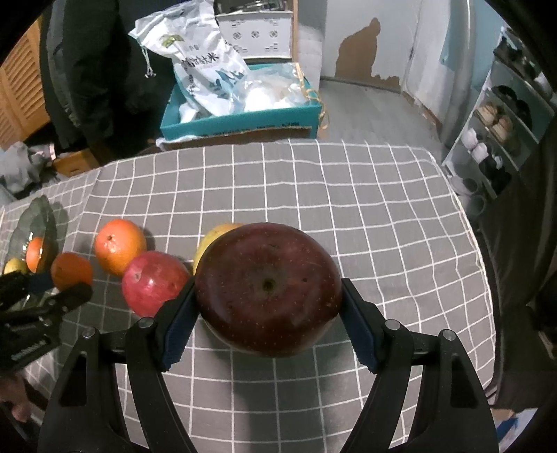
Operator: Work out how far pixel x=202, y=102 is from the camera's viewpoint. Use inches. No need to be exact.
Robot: About 16in
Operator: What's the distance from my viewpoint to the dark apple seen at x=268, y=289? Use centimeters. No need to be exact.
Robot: About 8cm
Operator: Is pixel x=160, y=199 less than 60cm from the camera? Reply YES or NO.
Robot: YES
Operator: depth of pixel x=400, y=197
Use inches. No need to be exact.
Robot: About 10in
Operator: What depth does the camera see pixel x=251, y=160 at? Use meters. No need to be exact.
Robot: About 0.28m
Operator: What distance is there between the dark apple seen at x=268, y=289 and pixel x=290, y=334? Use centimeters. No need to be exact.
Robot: About 2cm
